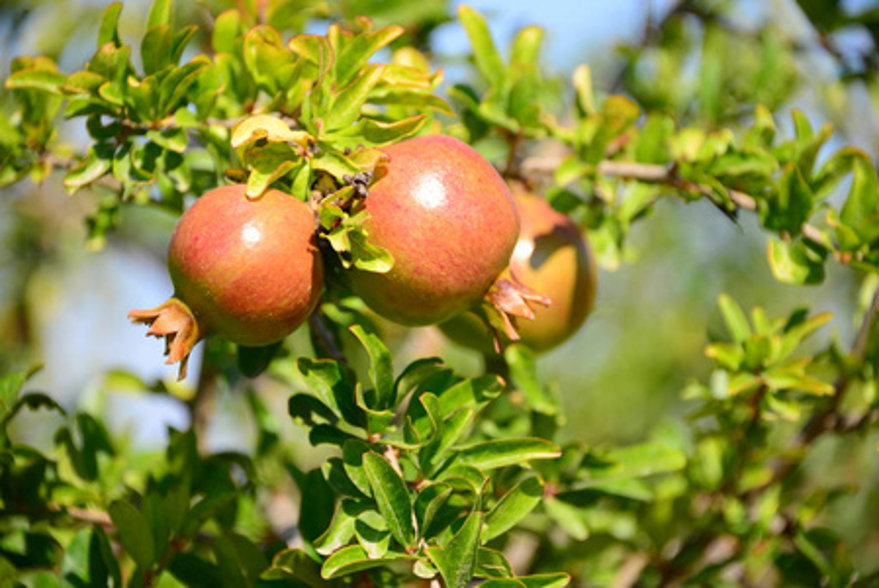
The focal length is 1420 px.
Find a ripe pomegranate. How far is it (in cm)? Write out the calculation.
Position in the image: (237, 273)
Opposite edges: (165, 340), (308, 208)
Size in pixels = sqrt((308 - 165)**2 + (340 - 208)**2) = 195 px
Actual size ~ 7.7 cm
Distance from the camera = focal length * actual size / size in pixels = 1420 * 7.7 / 195 = 56.1 cm
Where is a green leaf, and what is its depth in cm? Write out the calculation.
Position in the image: (506, 453)
Opposite edges: (457, 455), (558, 449)
Size in pixels = sqrt((558 - 457)**2 + (455 - 449)**2) = 101 px
Actual size ~ 4.3 cm
Distance from the camera = focal length * actual size / size in pixels = 1420 * 4.3 / 101 = 60.5 cm
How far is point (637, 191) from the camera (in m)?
0.73
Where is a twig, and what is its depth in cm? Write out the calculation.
Position in the image: (664, 177)
Opposite edges: (527, 161), (825, 240)
Size in pixels = sqrt((825 - 527)**2 + (240 - 161)**2) = 308 px
Actual size ~ 15.8 cm
Distance from the camera = focal length * actual size / size in pixels = 1420 * 15.8 / 308 = 72.8 cm
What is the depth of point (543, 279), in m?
0.70
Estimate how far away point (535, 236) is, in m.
0.70
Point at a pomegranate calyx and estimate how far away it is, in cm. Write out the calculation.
Position in the image: (171, 330)
Opposite edges: (155, 308), (188, 359)
Size in pixels = sqrt((188 - 155)**2 + (359 - 308)**2) = 61 px
Actual size ~ 2.4 cm
Distance from the camera = focal length * actual size / size in pixels = 1420 * 2.4 / 61 = 55.9 cm
